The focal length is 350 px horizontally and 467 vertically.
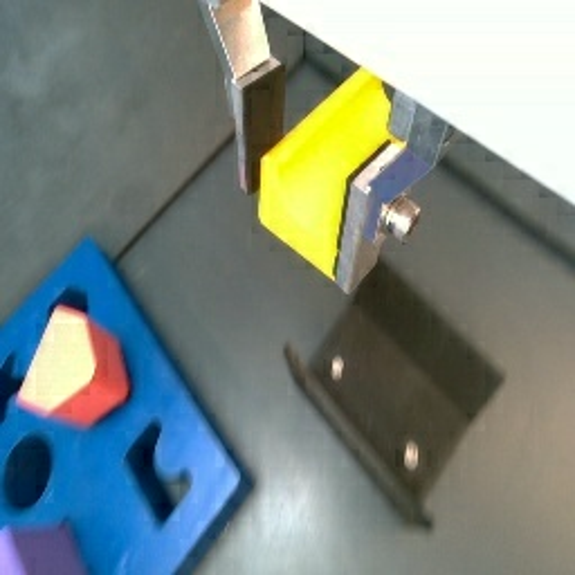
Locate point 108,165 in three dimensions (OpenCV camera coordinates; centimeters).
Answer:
(-17.6, -9.6, 35.7)

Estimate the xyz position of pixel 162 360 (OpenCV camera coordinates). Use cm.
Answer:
(-9.5, 4.2, 28.2)

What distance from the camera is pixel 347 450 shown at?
287 millimetres

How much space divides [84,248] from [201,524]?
21.9cm

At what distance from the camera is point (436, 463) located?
0.267m

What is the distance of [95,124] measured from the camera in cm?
34.7

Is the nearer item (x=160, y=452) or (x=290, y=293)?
(x=160, y=452)

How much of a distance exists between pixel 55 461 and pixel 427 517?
268 mm

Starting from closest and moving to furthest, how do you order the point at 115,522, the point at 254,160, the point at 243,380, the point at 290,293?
the point at 254,160
the point at 115,522
the point at 243,380
the point at 290,293

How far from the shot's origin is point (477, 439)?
27.4 cm

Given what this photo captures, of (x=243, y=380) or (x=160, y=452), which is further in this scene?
(x=243, y=380)

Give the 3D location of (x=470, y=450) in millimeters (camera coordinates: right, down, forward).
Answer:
(148, 94, 273)

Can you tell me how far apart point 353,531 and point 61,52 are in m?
0.408

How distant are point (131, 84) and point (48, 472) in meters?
0.286

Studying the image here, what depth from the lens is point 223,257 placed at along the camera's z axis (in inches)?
14.28

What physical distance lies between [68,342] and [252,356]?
148 millimetres

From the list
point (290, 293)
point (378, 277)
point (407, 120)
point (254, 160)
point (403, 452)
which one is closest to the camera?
point (407, 120)

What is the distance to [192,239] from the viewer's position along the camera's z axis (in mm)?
376

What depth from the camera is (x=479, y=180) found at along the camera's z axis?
33.3 cm

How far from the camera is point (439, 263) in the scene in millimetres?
325

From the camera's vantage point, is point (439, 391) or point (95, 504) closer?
point (95, 504)

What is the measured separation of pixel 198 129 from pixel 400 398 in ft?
0.963

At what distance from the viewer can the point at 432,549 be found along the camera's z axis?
10.09 inches
